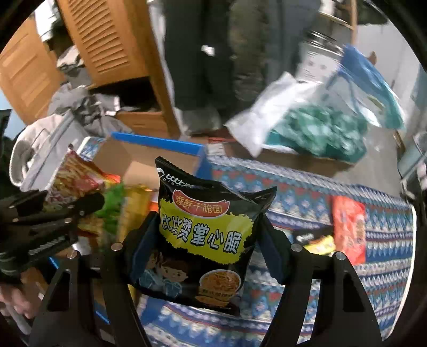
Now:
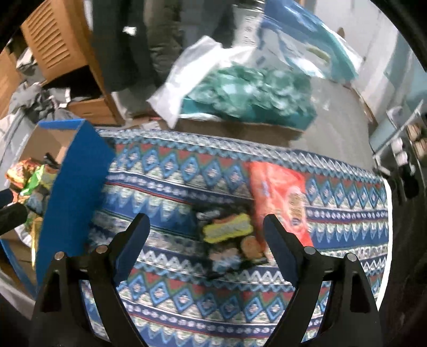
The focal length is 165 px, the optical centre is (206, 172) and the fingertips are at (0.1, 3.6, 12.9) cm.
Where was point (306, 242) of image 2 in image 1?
[363, 256]
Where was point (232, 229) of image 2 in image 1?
[322, 248]
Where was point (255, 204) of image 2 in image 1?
[334, 229]
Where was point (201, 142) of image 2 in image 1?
[297, 177]
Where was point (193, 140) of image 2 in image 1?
[291, 174]
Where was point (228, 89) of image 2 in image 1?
[312, 130]
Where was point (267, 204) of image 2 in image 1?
[343, 229]
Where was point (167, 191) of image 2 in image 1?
[272, 218]
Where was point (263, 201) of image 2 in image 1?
[340, 226]
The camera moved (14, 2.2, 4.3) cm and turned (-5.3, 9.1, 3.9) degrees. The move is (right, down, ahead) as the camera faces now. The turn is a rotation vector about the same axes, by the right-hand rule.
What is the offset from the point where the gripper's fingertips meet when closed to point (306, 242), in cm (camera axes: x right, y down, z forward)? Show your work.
Match in image 1: (363, 256)
Lens distortion: too large to triangulate
Depth ~ 20.5 cm
Right of the camera ~ 15.5 cm
Down from the camera ~ 10.8 cm
From the fingertips = (right, down, depth) - fingertips = (15.5, 10.8, 20.5) - (0.1, 3.6, 12.9) = (15.4, 7.2, 7.6) cm
Between the fingers? no
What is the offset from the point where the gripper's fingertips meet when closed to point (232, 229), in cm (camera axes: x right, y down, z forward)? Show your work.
Match in image 1: (322, 248)
Lens distortion: too large to triangulate
Depth ~ 21.1 cm
Right of the camera ~ 3.4 cm
Down from the camera ~ 7.6 cm
From the fingertips = (right, down, depth) - fingertips = (3.4, 7.6, 21.1) - (0.1, 3.6, 12.9) = (3.3, 4.0, 8.2) cm
Between the fingers? no
